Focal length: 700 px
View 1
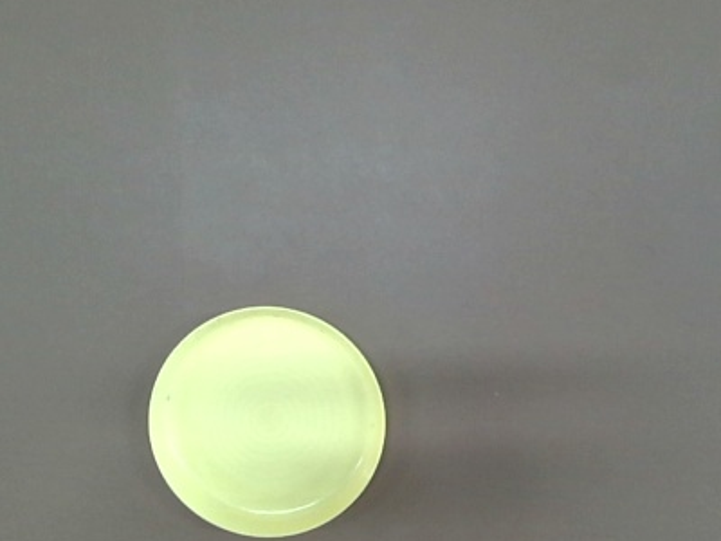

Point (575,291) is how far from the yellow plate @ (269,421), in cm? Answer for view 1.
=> 26.7
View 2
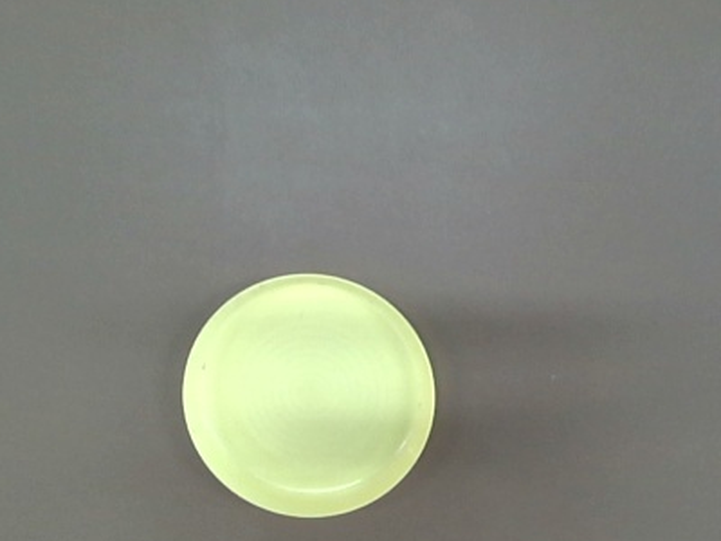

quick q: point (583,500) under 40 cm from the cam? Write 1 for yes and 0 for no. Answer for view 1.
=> 0
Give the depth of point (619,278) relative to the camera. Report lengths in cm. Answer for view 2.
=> 51.2
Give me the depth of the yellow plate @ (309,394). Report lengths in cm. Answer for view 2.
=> 52.3
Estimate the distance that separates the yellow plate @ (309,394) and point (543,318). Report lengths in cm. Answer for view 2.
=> 18.4
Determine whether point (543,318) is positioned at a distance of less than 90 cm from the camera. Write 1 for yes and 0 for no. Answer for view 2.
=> 1
